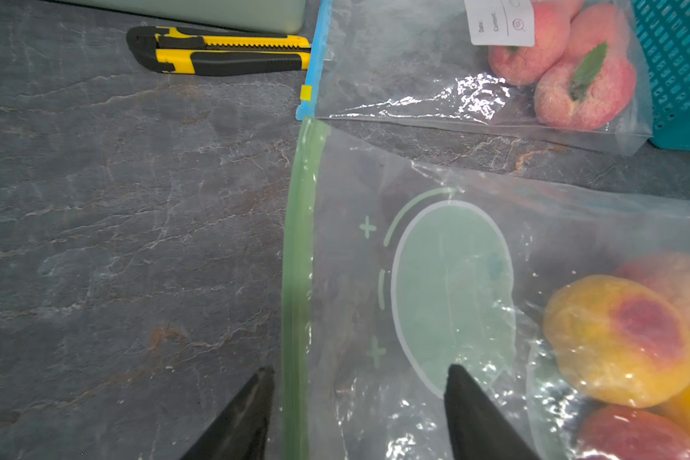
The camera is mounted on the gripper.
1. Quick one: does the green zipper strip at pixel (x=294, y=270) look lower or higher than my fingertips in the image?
higher
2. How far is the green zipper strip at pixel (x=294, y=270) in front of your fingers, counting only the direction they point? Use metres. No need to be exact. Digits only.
0.10
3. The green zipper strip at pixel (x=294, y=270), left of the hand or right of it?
left
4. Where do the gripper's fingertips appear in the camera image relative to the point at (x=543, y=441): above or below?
above
